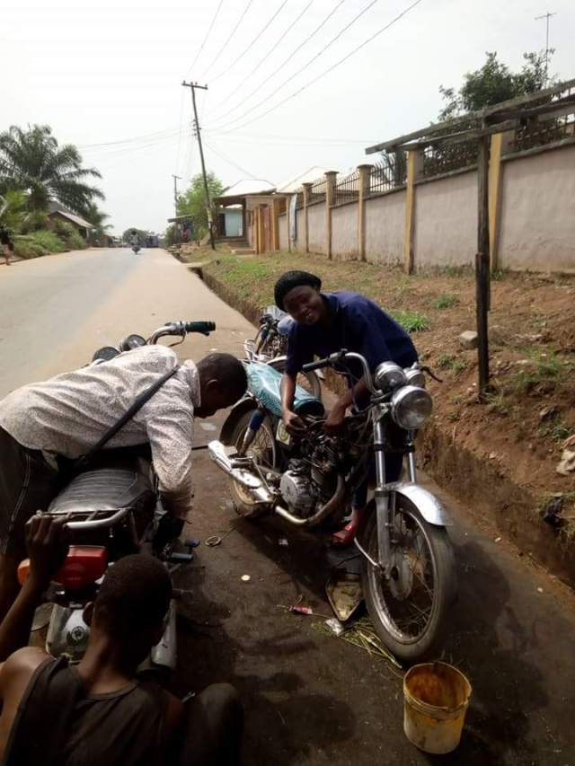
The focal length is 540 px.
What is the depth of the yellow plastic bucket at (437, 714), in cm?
195.7
